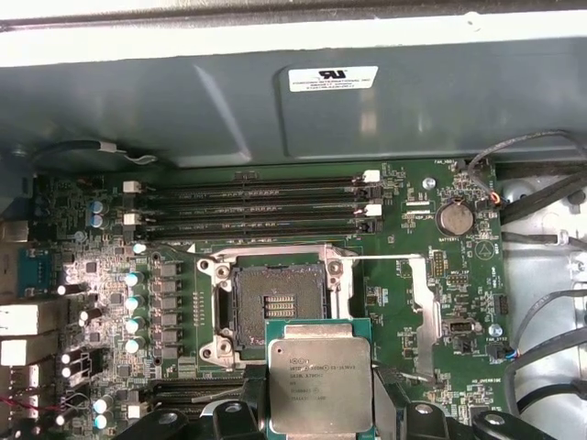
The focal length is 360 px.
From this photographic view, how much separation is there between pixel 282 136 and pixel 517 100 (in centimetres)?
10.8

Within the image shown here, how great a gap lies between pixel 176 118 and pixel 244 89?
0.045 metres

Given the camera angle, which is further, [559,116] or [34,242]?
[34,242]

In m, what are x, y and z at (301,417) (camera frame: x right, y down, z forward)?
(0.003, 0.075, 0.141)

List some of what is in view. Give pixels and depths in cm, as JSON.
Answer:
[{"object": "thin silver lever rod", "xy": [390, 257], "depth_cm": 22.9}, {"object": "round coin battery", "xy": [451, 219], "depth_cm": 22.6}, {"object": "cpu", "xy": [320, 386], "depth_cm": 14.2}]

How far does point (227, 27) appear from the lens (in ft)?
0.288

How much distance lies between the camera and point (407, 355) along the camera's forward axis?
22.6 cm

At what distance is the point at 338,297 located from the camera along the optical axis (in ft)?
0.728

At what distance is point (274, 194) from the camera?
0.234 m

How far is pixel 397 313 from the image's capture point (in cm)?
22.8

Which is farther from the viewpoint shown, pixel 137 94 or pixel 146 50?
pixel 137 94

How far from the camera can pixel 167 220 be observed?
234mm

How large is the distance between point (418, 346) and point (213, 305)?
131 millimetres

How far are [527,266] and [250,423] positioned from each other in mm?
223

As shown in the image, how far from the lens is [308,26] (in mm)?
88

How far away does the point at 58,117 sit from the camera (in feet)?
0.519

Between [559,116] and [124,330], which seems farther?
[124,330]

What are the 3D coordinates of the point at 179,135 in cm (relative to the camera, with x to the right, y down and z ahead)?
(-5.9, -4.6, 18.6)
